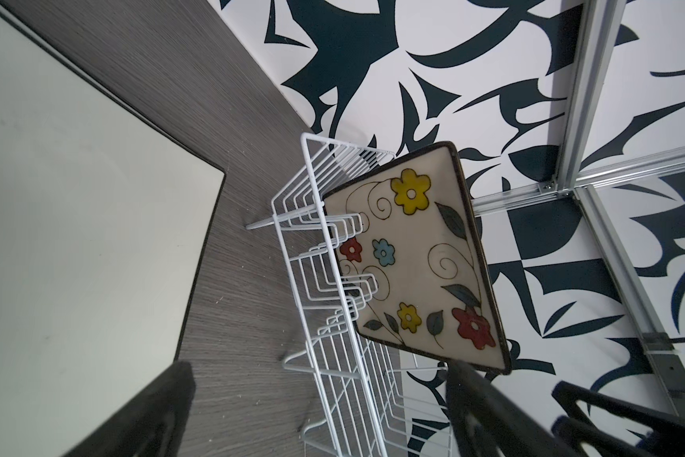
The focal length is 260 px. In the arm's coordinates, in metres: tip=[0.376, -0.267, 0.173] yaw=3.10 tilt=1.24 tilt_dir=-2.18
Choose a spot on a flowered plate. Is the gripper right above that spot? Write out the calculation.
Flowered plate: pixel (431, 313)
Going straight down, the gripper lands at: (130, 377)
Error right in the image ≈ 0.241 m
Error up in the image ≈ 0.054 m
Image right, in the arm's axes = (cos(yaw), sin(yaw)) = (cos(3.10), sin(3.10)) = (-0.999, 0.042)
Image up, in the arm's axes = (-sin(yaw), cos(yaw)) = (-0.042, -0.999)
Move = error right × image right + error up × image up = 0.241 × (-0.999, 0.042) + 0.054 × (-0.042, -0.999) = (-0.243, -0.044) m
Target = tip + move = (0.376, -0.267) + (-0.243, -0.044) = (0.133, -0.311) m
Length of the move = √((-0.243)² + (-0.044)²) = 0.247 m
Lined up (within 0.02 m)? 0.247 ≥ 0.02, so no
